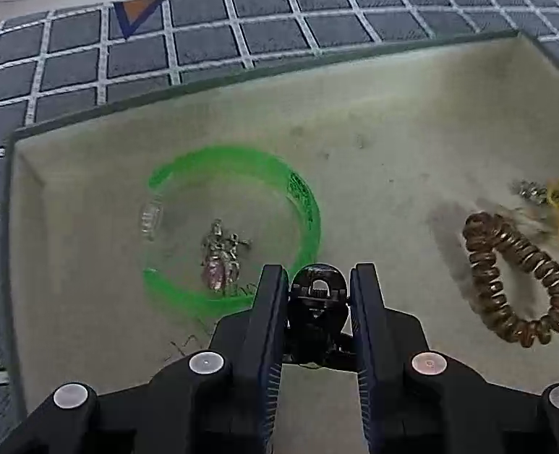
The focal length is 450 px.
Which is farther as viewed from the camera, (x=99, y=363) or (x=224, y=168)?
(x=224, y=168)

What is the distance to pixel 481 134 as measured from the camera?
0.22 meters

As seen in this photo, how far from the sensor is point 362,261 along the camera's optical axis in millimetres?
176

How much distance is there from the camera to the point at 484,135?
217 mm

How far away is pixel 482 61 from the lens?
22.7 cm

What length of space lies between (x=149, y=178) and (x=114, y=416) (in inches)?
5.23

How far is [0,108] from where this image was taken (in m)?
0.22

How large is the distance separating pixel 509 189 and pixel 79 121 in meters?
0.20

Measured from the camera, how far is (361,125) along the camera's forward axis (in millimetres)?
215

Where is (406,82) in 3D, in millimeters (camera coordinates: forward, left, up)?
(219, -66, 76)

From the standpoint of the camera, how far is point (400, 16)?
277 mm

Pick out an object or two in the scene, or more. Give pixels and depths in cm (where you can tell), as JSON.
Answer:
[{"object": "small black clip", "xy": [315, 294], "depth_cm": 12.1}, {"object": "shallow beige tray", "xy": [460, 103], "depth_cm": 22.9}, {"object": "checked cloth", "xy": [62, 74], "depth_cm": 23.5}, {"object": "green bangle", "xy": [293, 189]}]

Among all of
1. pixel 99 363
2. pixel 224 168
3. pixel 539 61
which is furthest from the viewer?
pixel 539 61

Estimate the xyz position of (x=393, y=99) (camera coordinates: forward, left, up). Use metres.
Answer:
(0.222, -0.060, 0.066)

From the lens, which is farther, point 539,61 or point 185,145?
point 539,61

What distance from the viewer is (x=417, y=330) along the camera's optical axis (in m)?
0.09

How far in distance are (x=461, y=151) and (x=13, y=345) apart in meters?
0.21
